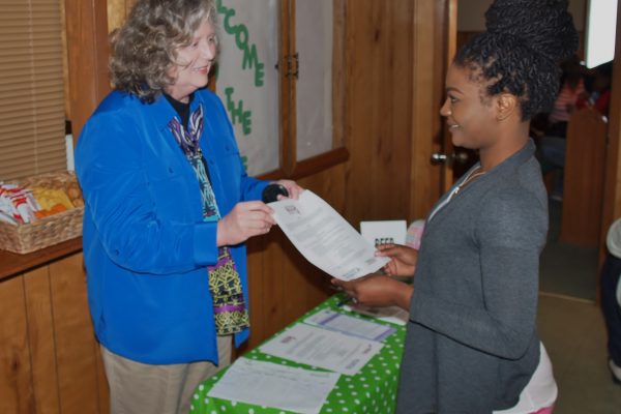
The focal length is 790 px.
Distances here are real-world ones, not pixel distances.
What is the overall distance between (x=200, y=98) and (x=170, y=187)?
12.9 inches

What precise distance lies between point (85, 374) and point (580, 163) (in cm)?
409

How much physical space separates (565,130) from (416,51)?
9.92ft

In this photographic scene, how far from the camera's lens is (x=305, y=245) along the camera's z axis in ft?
5.88

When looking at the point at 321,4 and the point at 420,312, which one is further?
the point at 321,4

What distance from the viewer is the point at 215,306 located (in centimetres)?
209

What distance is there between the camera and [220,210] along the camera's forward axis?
6.82 feet

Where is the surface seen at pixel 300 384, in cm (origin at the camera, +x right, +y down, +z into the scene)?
(-2, 44, 195)

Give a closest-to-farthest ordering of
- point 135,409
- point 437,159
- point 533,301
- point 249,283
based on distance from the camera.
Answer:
point 533,301
point 135,409
point 249,283
point 437,159

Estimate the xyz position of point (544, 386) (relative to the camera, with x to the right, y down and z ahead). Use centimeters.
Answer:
(50, 38, 167)

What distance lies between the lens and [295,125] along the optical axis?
3236 millimetres

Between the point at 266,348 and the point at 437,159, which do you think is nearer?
the point at 266,348

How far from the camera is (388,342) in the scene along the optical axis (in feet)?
7.32

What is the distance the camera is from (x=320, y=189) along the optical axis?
3455mm

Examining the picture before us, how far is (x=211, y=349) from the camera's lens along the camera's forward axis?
2.08 metres

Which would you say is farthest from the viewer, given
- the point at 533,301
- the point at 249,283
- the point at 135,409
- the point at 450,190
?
the point at 249,283

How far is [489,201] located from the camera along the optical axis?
1419 mm

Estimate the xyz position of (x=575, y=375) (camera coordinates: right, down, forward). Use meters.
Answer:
(1.20, 0.76, 3.57)

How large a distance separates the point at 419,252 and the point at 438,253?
9cm

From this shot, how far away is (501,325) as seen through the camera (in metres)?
1.40

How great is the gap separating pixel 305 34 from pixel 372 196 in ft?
3.23

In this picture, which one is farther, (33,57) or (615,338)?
(615,338)

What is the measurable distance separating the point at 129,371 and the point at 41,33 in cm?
99
